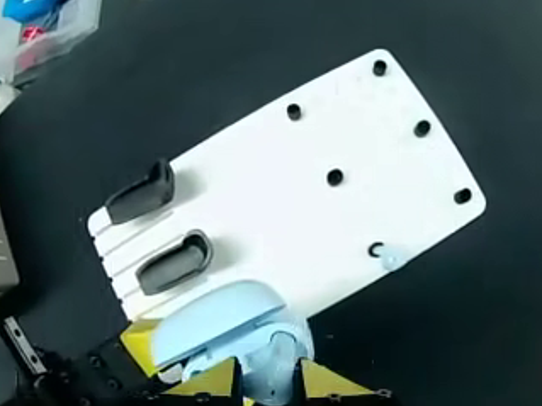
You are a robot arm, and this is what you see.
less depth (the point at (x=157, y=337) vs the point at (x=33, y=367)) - The point at (x=157, y=337)
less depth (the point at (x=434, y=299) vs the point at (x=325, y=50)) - The point at (x=434, y=299)
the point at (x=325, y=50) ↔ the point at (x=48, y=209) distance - 11.9 in
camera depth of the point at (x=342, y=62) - 11.3 in
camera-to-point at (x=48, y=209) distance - 12.1 in
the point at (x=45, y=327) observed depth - 11.5 in
